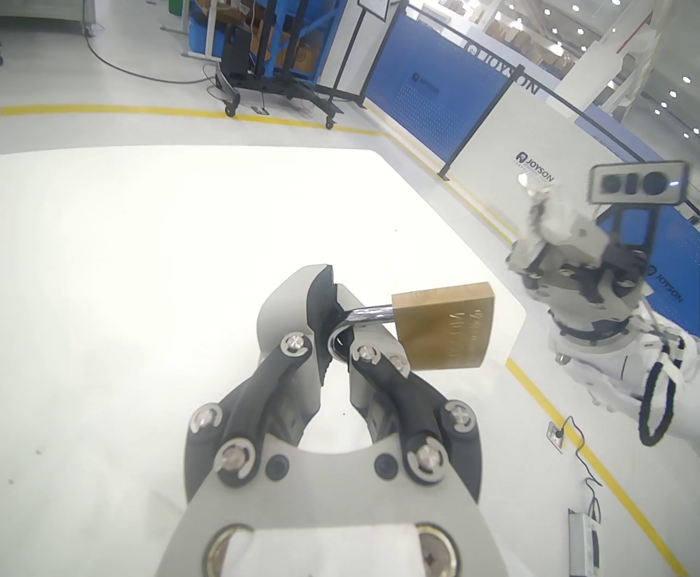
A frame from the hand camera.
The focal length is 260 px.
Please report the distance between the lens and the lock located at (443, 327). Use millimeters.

107mm

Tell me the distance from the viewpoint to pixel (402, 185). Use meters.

0.687m

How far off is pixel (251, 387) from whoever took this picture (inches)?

3.1in

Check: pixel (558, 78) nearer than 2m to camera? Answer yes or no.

no

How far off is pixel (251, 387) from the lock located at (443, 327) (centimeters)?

7.6cm

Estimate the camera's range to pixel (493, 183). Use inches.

98.0in

